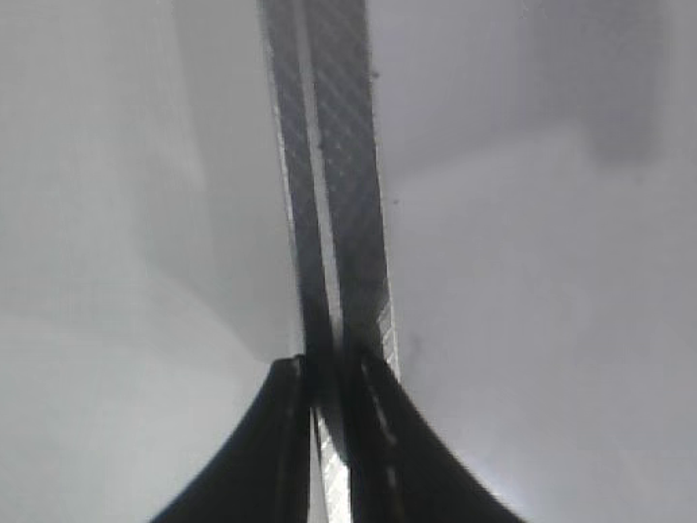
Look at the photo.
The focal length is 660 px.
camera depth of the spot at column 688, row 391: 16.7 centimeters.
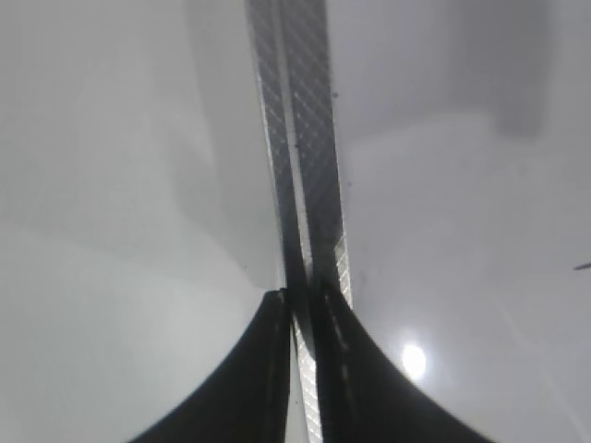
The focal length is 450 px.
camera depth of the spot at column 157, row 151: 13.9 centimeters.
